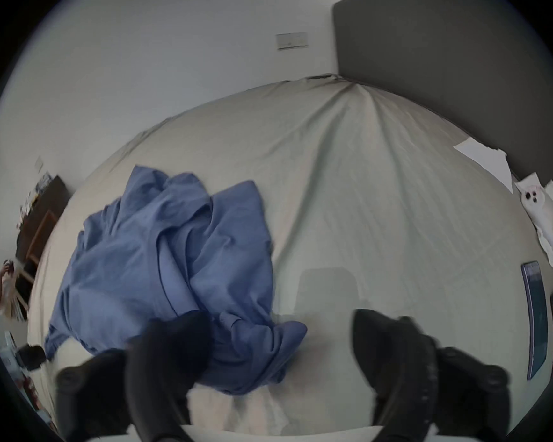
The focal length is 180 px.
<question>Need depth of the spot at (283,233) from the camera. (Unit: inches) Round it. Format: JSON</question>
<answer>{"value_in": 7}</answer>
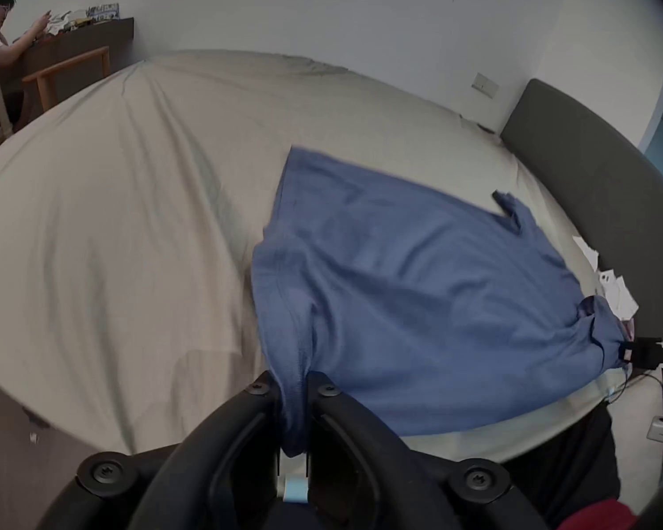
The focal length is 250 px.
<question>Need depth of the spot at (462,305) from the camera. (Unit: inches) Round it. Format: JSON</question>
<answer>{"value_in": 10}</answer>
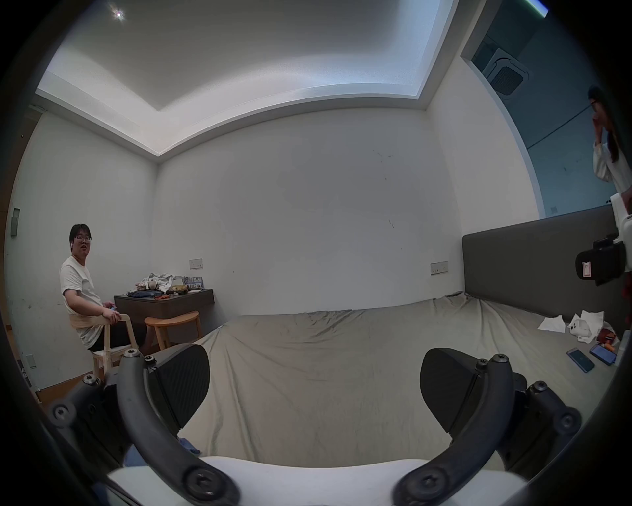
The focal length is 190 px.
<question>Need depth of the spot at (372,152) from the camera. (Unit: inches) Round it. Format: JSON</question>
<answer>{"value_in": 56}</answer>
